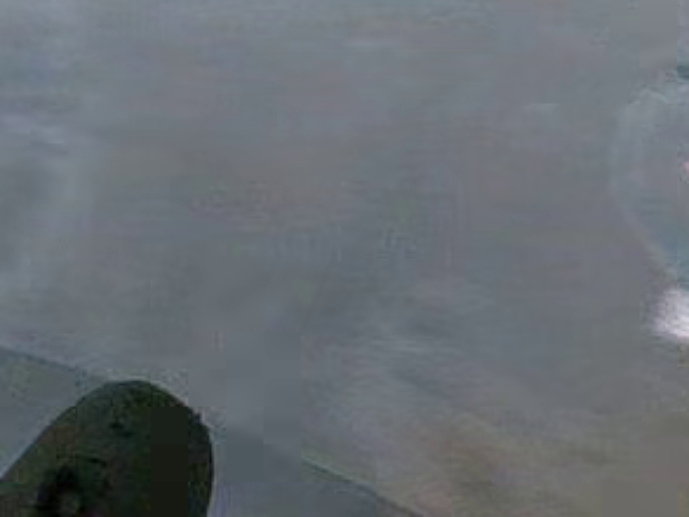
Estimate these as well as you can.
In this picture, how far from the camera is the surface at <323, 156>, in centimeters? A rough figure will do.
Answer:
Somewhere near 20 cm.
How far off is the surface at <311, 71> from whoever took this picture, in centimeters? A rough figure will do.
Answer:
That's 22 cm.
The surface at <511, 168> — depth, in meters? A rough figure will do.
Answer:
Around 0.20 m.
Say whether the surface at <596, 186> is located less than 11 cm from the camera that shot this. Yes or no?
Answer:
No
